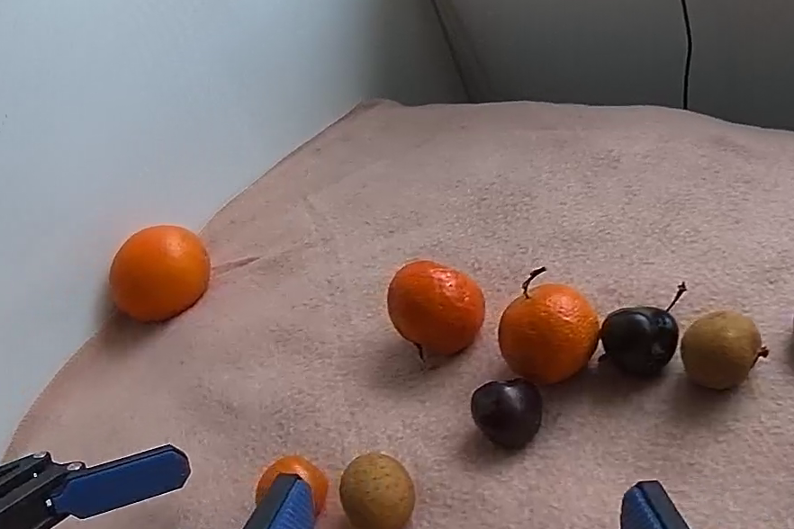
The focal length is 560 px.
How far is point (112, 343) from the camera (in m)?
0.334
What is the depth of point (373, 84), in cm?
48.8
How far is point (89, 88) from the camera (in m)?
0.290
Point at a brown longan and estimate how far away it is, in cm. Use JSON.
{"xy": [720, 350], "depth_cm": 16.6}
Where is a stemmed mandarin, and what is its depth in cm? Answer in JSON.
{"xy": [548, 331], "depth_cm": 18.6}
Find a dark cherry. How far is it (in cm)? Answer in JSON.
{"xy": [640, 337], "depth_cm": 18.3}
